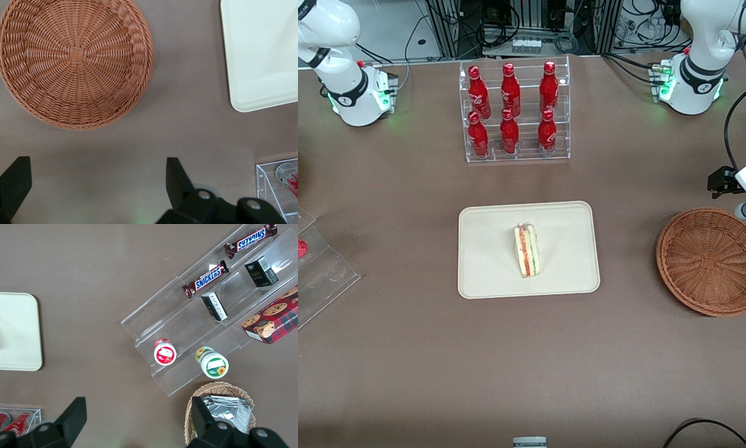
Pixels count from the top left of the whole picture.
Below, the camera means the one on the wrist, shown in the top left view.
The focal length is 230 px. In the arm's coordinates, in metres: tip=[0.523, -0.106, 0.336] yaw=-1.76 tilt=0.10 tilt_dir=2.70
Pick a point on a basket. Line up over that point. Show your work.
Basket: at (75, 50)
Going straight down, the gripper lands at: (114, 70)
Error right in the picture ~ -0.077 m
Error up in the picture ~ 0.043 m
Picture right, in the arm's axes = (cos(yaw), sin(yaw)) = (cos(-1.76), sin(-1.76)) = (-0.188, -0.982)
Picture up, in the arm's axes = (-sin(yaw), cos(yaw)) = (0.982, -0.188)
Move = error right * picture right + error up * picture up = -0.077 * (-0.188, -0.982) + 0.043 * (0.982, -0.188) = (0.057, 0.068) m
Target = tip + move = (0.523, -0.106) + (0.057, 0.068) = (0.580, -0.038) m
Length of the move = sqrt(0.057**2 + 0.068**2) = 0.089 m
Lined up before moving (within 0.02 m)? 0.089 >= 0.02, so no
